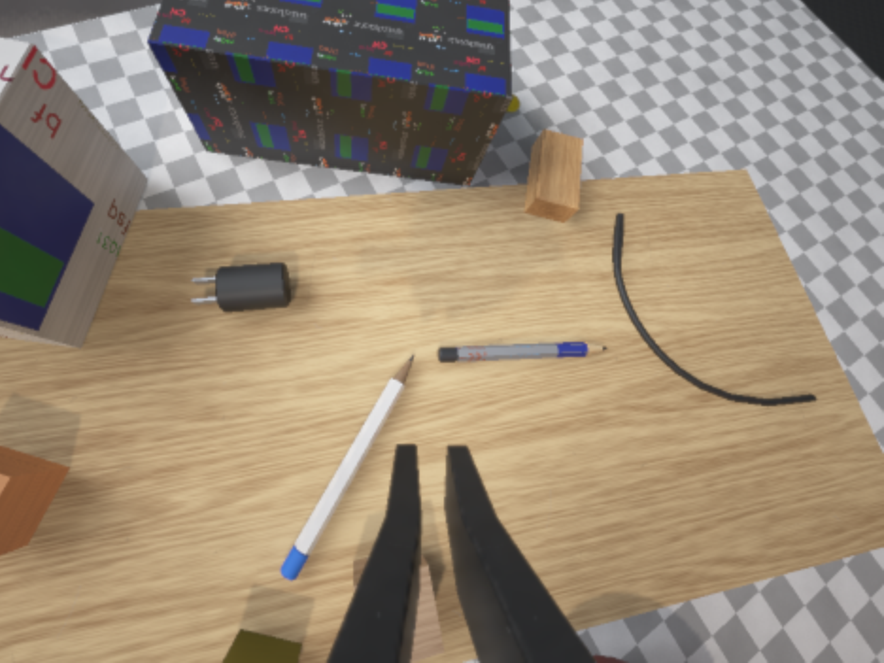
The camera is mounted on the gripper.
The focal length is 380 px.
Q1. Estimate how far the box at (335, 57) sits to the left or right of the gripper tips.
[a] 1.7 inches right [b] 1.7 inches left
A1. b

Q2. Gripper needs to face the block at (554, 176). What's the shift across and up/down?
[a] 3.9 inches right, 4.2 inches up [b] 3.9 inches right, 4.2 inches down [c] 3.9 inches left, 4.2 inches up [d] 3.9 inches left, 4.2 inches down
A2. a

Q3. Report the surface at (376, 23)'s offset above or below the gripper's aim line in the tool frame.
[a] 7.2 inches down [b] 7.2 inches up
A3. b

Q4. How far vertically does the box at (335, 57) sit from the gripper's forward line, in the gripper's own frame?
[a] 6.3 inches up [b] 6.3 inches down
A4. a

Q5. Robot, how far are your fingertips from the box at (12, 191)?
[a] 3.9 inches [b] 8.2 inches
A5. b

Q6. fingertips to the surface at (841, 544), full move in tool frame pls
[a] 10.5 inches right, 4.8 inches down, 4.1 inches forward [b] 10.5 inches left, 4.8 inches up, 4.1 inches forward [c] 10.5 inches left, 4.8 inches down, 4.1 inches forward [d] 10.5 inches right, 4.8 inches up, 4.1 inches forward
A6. a

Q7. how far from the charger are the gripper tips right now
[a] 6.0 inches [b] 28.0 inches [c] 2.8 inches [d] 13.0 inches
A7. a

